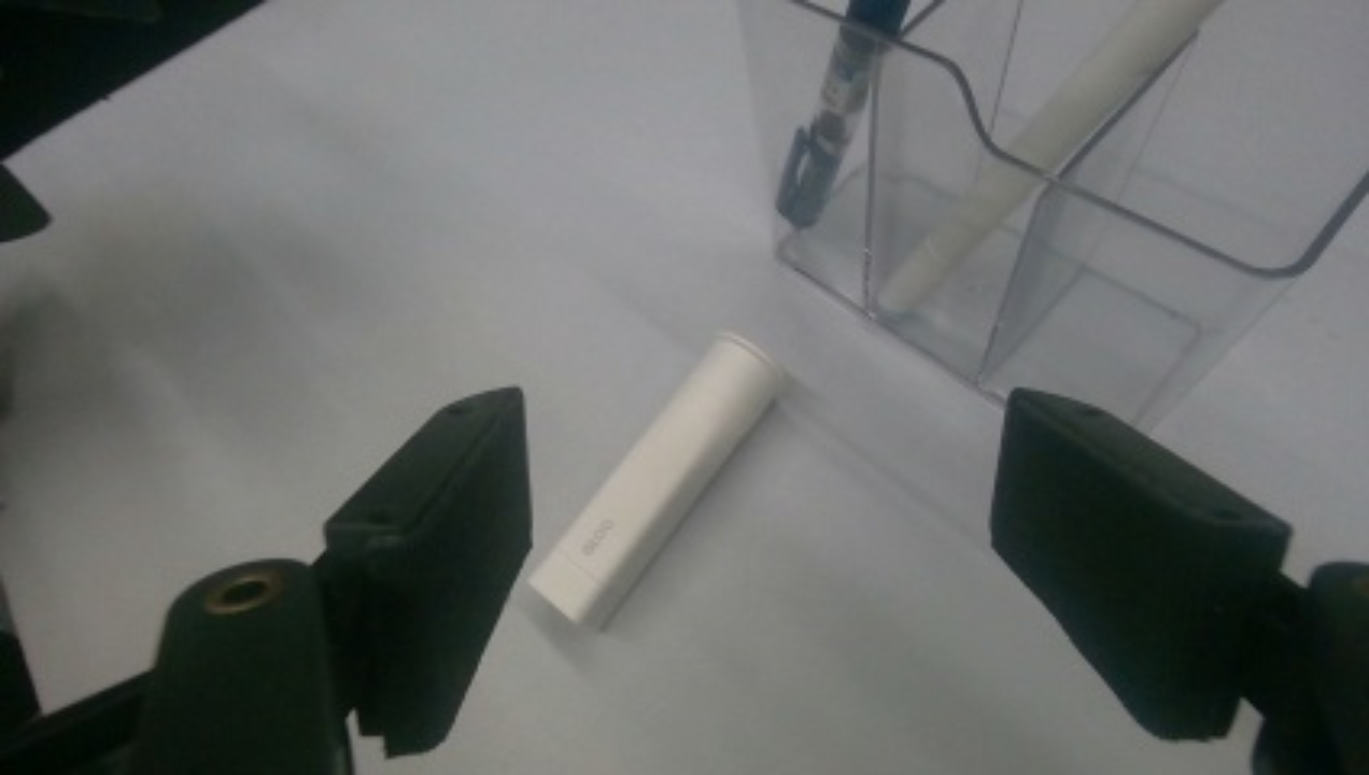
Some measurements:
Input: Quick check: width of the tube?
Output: 2.2 cm
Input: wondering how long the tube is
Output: 8.9 cm
